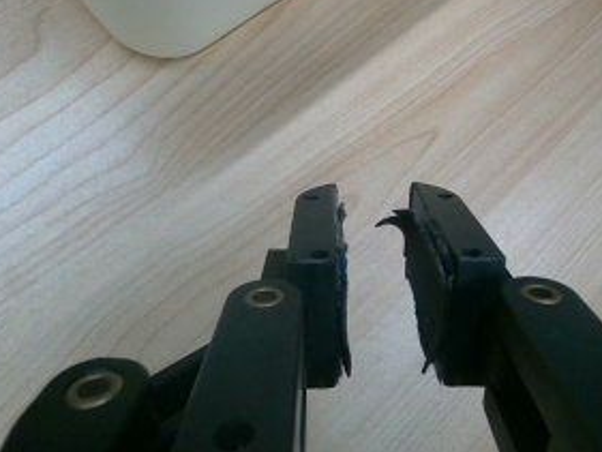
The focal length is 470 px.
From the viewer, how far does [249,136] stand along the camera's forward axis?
189mm

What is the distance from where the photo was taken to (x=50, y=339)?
0.164 meters

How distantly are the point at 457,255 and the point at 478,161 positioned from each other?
14.0 cm

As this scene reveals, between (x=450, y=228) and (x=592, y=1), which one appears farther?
(x=592, y=1)

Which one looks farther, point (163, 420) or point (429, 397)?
point (429, 397)

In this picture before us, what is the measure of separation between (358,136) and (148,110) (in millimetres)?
84

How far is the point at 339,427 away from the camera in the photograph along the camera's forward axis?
0.565 ft

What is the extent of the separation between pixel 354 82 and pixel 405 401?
0.440 ft

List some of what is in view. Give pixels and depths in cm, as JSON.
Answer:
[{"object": "white tray", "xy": [176, 9], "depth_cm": 15.8}]

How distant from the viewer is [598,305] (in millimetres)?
199

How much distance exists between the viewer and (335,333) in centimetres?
8.4

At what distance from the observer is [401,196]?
0.194 metres

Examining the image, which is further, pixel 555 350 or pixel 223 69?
pixel 223 69

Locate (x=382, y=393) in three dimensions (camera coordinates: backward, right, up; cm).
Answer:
(-17.7, 3.2, -6.5)

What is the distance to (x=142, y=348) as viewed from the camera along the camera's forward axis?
168 mm

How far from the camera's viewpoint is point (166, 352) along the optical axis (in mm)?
169

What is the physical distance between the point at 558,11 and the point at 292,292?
0.772ft

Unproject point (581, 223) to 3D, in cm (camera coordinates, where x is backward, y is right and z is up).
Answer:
(-20.6, 13.1, 0.1)
